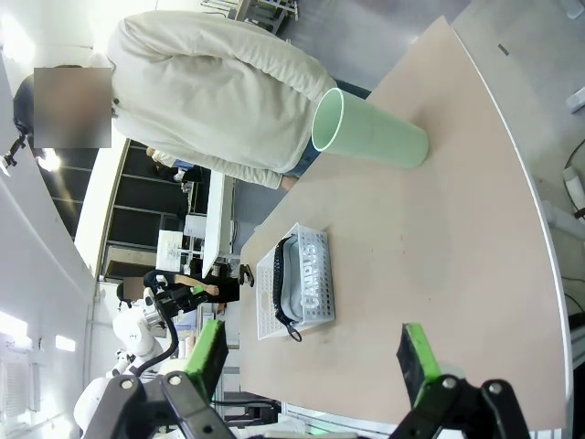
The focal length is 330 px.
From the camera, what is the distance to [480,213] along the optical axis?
1.094ft

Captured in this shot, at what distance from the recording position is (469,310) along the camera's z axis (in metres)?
0.33

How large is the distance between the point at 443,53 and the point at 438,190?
20.4cm

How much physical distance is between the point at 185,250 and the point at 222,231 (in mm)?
2680

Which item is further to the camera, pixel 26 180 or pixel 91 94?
pixel 26 180

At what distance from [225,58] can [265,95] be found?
0.13 m

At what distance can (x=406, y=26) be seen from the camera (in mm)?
1499

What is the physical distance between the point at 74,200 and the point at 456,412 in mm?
5215

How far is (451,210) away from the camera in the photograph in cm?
37.6

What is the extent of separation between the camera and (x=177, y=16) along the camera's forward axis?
0.60 meters

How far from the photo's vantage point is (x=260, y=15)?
3291 mm

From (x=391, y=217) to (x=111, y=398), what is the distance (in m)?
0.46

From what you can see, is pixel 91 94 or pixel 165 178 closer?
pixel 91 94

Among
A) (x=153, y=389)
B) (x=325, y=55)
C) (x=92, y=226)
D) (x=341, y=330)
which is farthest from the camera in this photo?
(x=92, y=226)

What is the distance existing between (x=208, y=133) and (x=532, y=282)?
712mm

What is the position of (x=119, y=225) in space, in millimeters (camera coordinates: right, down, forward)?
(-2624, -74, 4765)

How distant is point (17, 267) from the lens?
9.523ft

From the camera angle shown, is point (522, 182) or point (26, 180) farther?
point (26, 180)

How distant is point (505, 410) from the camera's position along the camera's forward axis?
7.2cm

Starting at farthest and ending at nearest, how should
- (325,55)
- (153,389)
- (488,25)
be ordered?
(325,55), (488,25), (153,389)

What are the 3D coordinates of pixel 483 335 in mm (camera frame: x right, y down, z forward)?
(212, 114, 306)

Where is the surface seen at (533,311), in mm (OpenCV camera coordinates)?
(238, 79, 254)

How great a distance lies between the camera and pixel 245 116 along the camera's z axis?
2.437ft
